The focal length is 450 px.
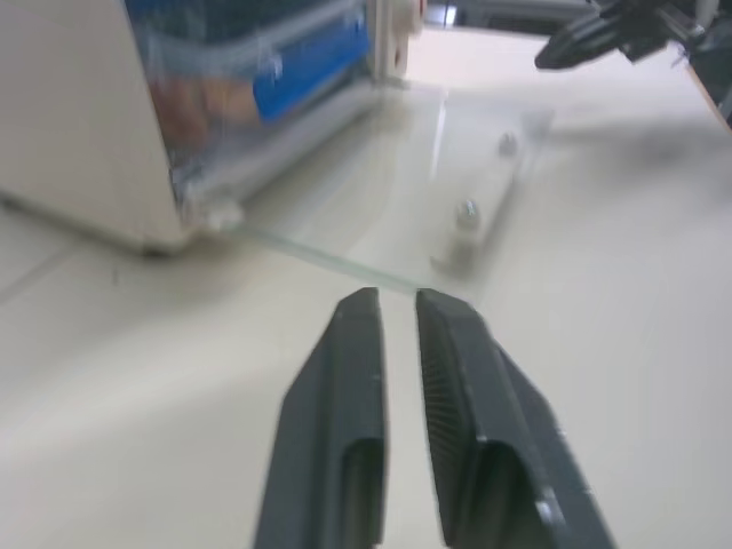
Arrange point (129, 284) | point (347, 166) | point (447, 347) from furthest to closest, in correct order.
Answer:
point (347, 166), point (129, 284), point (447, 347)

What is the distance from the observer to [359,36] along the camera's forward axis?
344 millimetres

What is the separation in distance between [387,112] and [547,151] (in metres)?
0.128

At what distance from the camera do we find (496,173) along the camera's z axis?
0.965 ft

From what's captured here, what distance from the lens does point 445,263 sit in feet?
0.744

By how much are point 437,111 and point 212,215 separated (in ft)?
0.733

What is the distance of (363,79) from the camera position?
37.6 centimetres

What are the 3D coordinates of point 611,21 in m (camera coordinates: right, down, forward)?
(0.188, -0.196, 0.341)

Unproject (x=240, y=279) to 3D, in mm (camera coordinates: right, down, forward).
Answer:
(-60, 2, 218)

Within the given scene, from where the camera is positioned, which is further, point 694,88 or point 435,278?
point 694,88

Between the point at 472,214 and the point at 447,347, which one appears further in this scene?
the point at 472,214

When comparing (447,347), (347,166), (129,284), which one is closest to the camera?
(447,347)

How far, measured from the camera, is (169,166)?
0.673ft

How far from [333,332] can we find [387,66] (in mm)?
371

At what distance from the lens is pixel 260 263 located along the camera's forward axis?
227 mm

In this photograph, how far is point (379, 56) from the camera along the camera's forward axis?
0.379 meters

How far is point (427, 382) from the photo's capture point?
0.260 feet

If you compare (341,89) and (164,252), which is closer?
(164,252)

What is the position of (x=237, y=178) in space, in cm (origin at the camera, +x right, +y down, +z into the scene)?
(-7.0, -5.3, 24.6)

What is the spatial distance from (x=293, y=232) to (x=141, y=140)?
0.282ft

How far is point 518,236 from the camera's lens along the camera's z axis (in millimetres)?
242

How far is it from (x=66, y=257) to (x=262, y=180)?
0.111 meters
